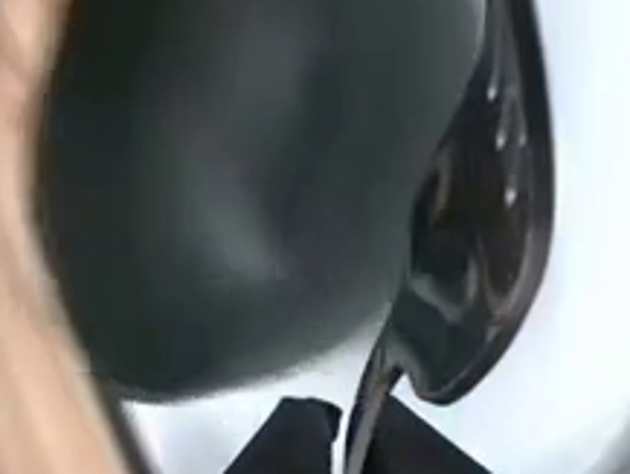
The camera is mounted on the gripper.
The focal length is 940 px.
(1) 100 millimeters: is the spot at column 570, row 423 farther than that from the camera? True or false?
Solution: True.
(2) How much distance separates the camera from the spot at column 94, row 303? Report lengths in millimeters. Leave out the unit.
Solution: 252
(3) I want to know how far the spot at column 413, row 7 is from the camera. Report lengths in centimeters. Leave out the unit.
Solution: 21.3
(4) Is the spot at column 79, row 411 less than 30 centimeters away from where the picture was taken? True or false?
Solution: False.
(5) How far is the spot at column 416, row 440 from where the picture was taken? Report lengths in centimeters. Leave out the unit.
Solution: 9.1
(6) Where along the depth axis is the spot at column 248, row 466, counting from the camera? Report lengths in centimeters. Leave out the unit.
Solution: 8.4
